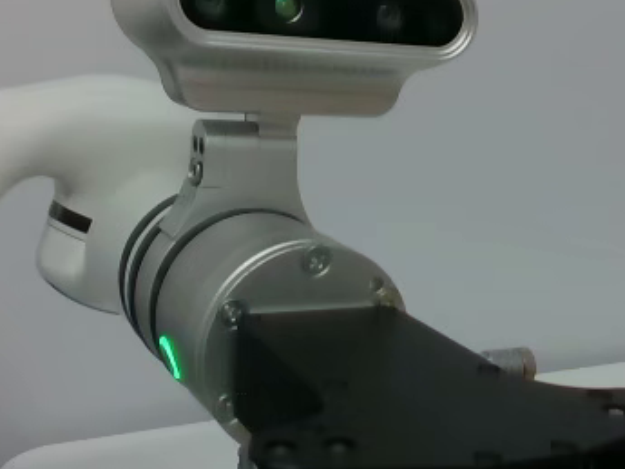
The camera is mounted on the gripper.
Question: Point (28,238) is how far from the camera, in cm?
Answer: Roughly 72 centimetres.

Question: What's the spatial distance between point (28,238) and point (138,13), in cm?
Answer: About 48 centimetres, straight-line.

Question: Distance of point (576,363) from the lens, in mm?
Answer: Approximately 777 millimetres.

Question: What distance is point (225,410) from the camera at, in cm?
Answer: Depth: 26 centimetres.

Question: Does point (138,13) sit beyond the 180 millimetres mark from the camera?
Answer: Yes.

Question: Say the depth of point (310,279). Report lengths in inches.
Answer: The camera is 10 inches from point (310,279).

